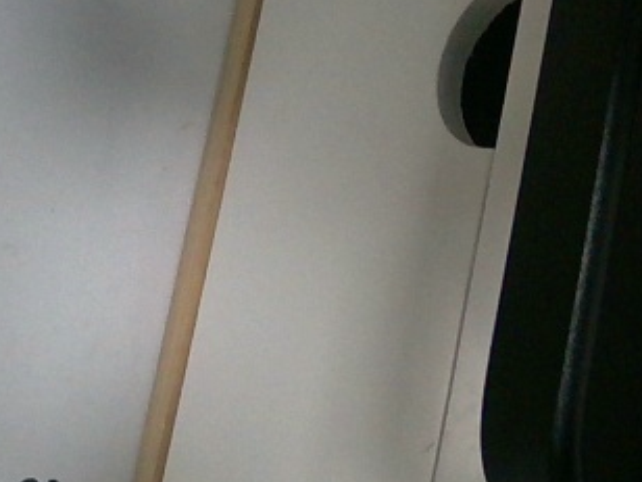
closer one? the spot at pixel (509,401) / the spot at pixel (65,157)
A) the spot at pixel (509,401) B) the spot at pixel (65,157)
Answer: A)
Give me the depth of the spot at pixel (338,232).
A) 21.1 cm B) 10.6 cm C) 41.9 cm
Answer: A)
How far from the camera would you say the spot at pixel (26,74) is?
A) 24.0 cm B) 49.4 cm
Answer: A)
